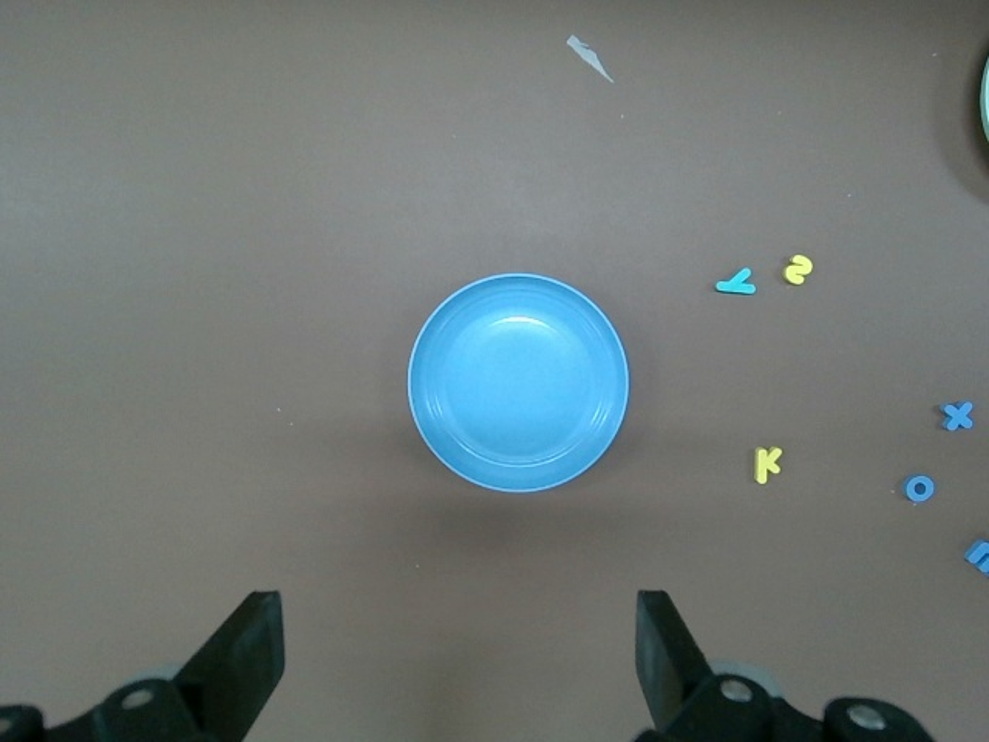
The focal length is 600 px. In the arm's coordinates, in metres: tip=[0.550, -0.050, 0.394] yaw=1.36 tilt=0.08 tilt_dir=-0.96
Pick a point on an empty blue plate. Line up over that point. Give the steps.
Empty blue plate: at (519, 382)
Spot straight below the gripper: (512, 381)
Offset right in the picture ≈ 0.006 m
Offset up in the picture ≈ -0.001 m
Picture right, in the arm's axes = (cos(yaw), sin(yaw)) = (cos(1.36), sin(1.36)) = (0.209, 0.978)
Picture up, in the arm's axes = (-sin(yaw), cos(yaw)) = (-0.978, 0.209)
Move = offset right × picture right + offset up × picture up = 0.006 × (0.209, 0.978) + (-0.001) × (-0.978, 0.209) = (0.002, 0.006) m
Target = tip + move = (0.550, -0.050) + (0.002, 0.006) = (0.552, -0.044) m
Length of the move = √(0.002² + 0.006²) = 0.006 m
Lined up already (within 0.02 m)? 0.006 < 0.02, so yes
